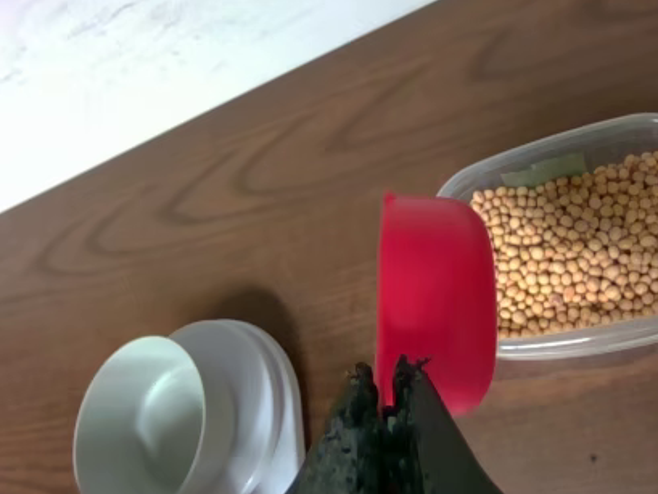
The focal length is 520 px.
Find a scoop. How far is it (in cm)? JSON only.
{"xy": [438, 298], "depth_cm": 10.8}
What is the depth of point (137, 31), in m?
0.452
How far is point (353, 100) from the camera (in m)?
0.474
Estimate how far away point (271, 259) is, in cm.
45.2
